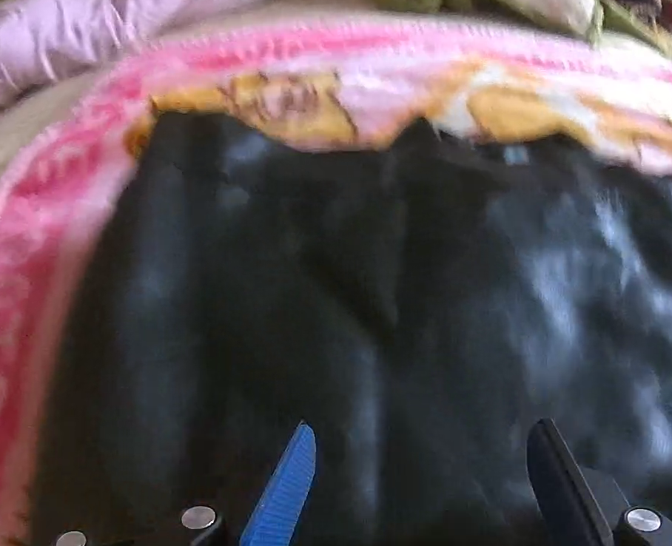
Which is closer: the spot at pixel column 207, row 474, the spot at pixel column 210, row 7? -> the spot at pixel column 207, row 474
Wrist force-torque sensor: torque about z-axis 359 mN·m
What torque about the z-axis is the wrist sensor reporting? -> 359 mN·m
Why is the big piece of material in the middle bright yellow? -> It's actually black.
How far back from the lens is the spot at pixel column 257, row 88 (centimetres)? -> 43.2 cm
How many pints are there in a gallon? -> There are eight pints in a gallon.
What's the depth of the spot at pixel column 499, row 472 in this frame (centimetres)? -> 14.3 cm
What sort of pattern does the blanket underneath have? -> It has a pink border and what look like orange-yellow cartoon figures.
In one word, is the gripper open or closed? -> Open
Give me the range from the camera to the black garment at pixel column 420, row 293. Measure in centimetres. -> 18.2 cm
